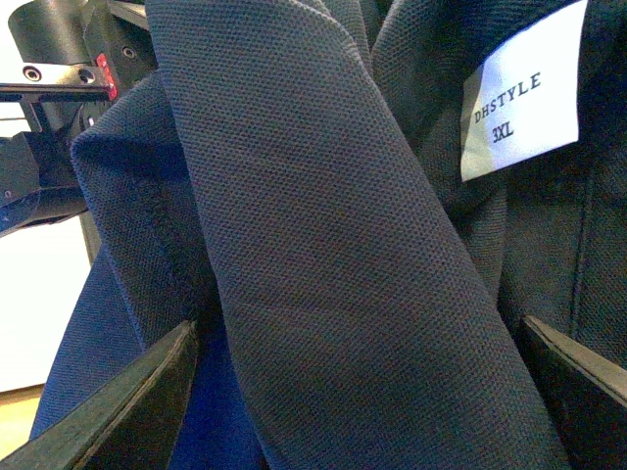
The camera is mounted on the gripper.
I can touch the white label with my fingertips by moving 33 mm to the right, 56 mm up and 4 mm forward.
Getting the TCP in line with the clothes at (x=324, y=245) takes 6 mm to the left and 31 mm up.
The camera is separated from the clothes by 76 mm.
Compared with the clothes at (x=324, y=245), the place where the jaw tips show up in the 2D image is lower.
